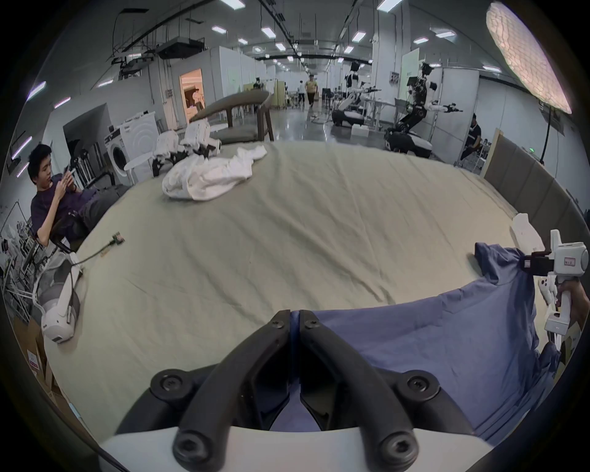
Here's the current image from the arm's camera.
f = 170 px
Kindly provide the distance between the spot at (x=425, y=253) and the spot at (x=406, y=275). Report lengths in cm. Roughly is fine. Just the number.
8
What is the depth separation between the spot at (x=176, y=313) and the spot at (x=287, y=189), the farther of the two, in cm? Roughly is fine. Just the number.
23
Can you see whether the spot at (x=425, y=253) or the spot at (x=195, y=222) is farther from the camera?
spot at (x=195, y=222)
